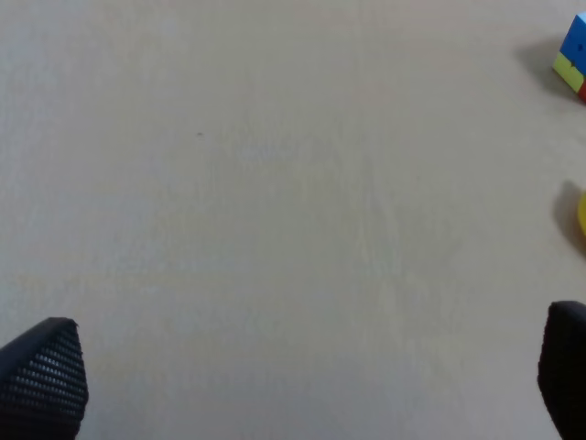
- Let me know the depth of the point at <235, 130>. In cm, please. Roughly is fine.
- 46 centimetres
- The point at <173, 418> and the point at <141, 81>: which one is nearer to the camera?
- the point at <173, 418>
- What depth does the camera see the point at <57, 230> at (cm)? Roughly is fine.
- 41 centimetres
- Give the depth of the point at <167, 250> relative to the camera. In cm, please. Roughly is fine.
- 40 centimetres
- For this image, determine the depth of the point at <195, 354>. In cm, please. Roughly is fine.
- 36 centimetres
